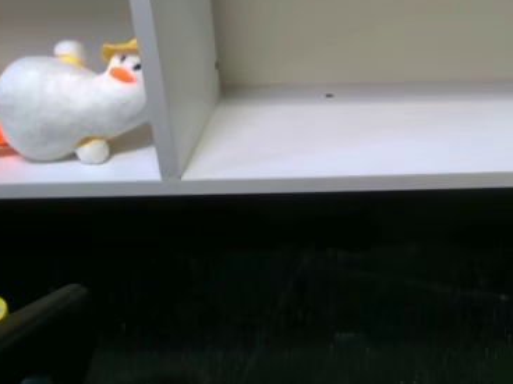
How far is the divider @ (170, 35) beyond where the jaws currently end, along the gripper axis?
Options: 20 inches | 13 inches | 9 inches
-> 9 inches
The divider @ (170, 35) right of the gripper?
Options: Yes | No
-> No
